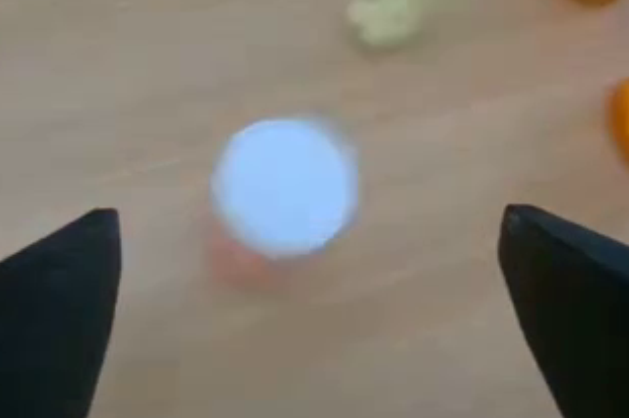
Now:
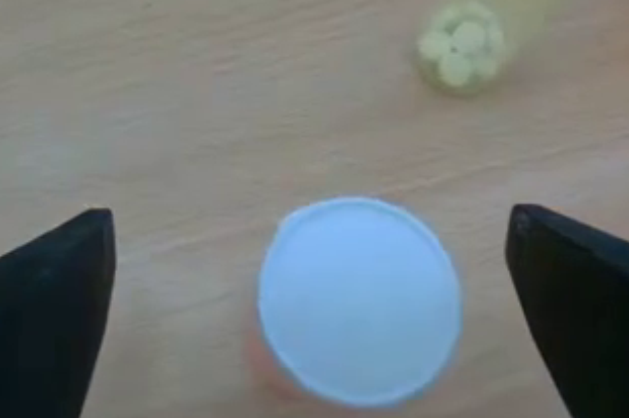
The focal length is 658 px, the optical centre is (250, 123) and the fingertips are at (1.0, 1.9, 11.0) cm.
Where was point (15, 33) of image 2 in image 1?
out of view
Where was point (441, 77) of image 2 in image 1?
[365, 38]
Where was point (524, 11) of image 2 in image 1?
out of view
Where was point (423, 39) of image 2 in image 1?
[351, 7]
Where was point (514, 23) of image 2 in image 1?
out of view
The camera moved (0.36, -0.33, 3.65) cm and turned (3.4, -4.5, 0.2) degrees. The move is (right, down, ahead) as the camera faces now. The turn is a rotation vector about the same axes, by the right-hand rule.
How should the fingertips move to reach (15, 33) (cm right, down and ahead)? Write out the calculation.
Same point in image 1: out of view, so can't triangulate
Depth by eye ≈ 16.4 cm
Right of the camera = (x − centre x) × depth / focal length = (15 − 250) × 16.4 / 658 = -5.9 cm
Down from the camera = (y − centre y) × depth / focal length = (33 − 123) × 16.4 / 658 = -2.2 cm
Offset = (right, down, depth) − fingertips = (-5.9, -2.2, 16.4) − (1.0, 1.9, 11.0) = (-6.9, -4.1, 5.4) cm
Would closing now pinch that exact spot? no
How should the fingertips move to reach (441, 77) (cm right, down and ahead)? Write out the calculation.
Same point in image 1: (365, 38)
Lens distortion: small
Without the rotation = (365, 38) rotated by (-3.4, 4.5, -0.2) degrees = (418, 76)
Shift in x = 418 − 441 = -23 px
Pixels from centre = 418 − 250 = 168 px
Depth = (focal length × move right − pixels from centre × move ahead) / shift = (658 × 0.36 − 168 × 3.65) / (-23) = (236.88 − 613.2) / (-23) = -376.32 / (-23) = 16.4 cm
Right of the camera = (x − centre x) × depth / focal length = (441 − 250) × 16.4 / 658 = 4.8 cm
Down from the camera = (y − centre y) × depth / focal length = (77 − 123) × 16.4 / 658 = -1.1 cm
Offset = (right, down, depth) − fingertips = (4.8, -1.1, 16.4) − (1.0, 1.9, 11.0) = (3.8, -3.0, 5.4) cm
Would closing now pinch that exact spot? no
